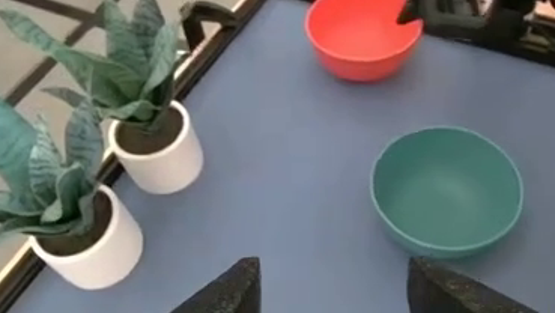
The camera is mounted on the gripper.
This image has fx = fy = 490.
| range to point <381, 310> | 48.5cm |
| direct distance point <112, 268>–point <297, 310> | 20.3cm |
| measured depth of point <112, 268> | 51.9cm |
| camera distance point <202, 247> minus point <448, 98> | -9.8cm |
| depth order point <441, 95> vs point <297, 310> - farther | point <441, 95> |
